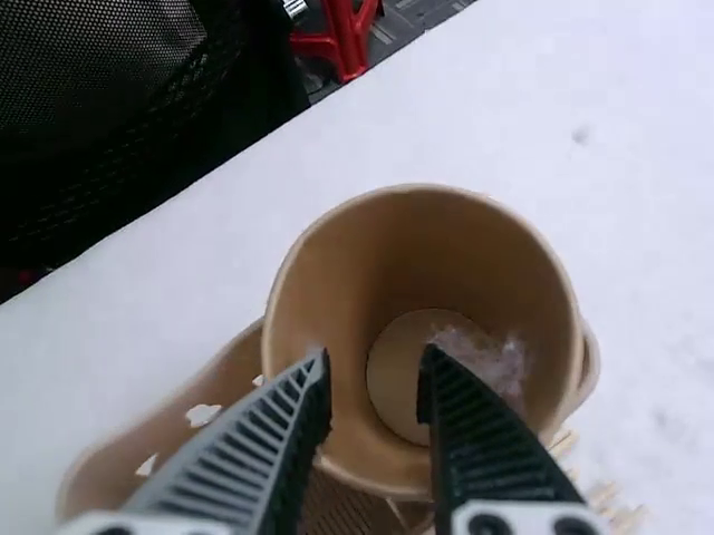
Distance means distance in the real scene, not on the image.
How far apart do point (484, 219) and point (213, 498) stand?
0.340ft

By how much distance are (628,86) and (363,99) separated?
197 mm

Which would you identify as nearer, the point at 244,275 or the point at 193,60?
the point at 244,275

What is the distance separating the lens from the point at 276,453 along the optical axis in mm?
95

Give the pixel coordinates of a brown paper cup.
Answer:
(446,278)

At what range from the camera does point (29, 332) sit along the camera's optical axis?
0.352m

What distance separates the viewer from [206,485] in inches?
3.38

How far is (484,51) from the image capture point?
0.405m

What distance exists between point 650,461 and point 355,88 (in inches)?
12.79

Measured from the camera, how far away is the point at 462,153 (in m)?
0.367

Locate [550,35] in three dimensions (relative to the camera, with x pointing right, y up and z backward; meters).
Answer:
(0.153, 0.187, -0.403)

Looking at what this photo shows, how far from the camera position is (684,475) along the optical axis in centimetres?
26.3

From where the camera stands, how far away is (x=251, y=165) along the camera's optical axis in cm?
38.8

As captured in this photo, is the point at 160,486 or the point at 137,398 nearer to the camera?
the point at 160,486

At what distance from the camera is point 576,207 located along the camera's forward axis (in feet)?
1.102

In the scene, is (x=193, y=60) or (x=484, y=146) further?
(x=193, y=60)

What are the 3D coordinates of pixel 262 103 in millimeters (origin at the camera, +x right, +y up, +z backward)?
(-123, 215, -654)

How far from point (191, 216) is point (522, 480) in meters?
0.337
